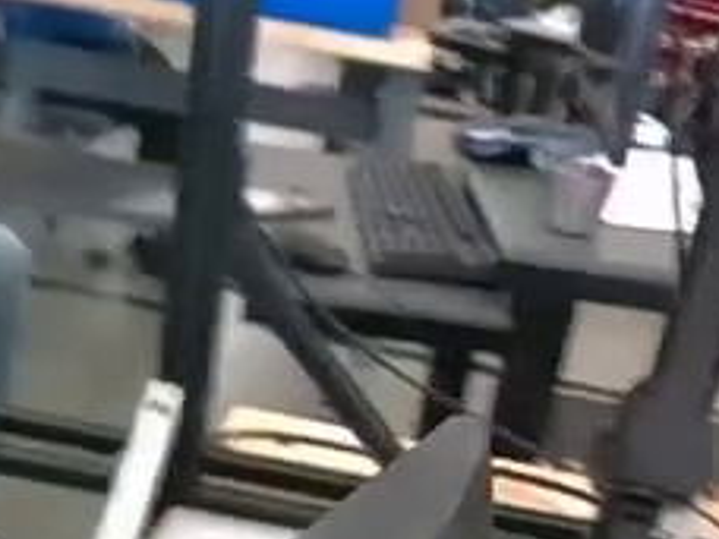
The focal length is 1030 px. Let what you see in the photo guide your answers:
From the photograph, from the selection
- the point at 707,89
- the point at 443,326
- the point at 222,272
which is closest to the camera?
the point at 707,89

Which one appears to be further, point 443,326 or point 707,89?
point 443,326

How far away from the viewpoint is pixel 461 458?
0.093m

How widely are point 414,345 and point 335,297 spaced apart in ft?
0.343

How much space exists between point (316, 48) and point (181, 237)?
5.359ft

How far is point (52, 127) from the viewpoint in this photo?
3166 mm

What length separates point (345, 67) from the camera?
248.5 centimetres

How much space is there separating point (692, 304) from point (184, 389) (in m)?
0.382

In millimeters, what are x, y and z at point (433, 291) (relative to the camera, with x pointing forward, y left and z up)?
(1170, -89, -26)

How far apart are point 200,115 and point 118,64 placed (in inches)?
88.83

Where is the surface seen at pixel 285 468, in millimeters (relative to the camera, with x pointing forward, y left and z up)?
(877, 58, -167)

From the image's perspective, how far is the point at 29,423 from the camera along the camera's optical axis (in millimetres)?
887

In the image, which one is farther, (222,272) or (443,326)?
(443,326)

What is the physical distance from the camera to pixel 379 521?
3.08 inches

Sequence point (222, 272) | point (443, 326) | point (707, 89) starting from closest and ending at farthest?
point (707, 89) < point (222, 272) < point (443, 326)

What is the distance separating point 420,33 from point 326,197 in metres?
1.189

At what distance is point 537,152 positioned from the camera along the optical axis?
140.4 centimetres

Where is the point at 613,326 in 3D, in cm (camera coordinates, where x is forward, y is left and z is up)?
(112.9, -29.0, -6.5)

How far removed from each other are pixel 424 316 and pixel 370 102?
1.412 m

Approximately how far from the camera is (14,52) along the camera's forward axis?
9.593 feet

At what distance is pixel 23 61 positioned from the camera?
292.9cm

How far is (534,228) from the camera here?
1.216 metres
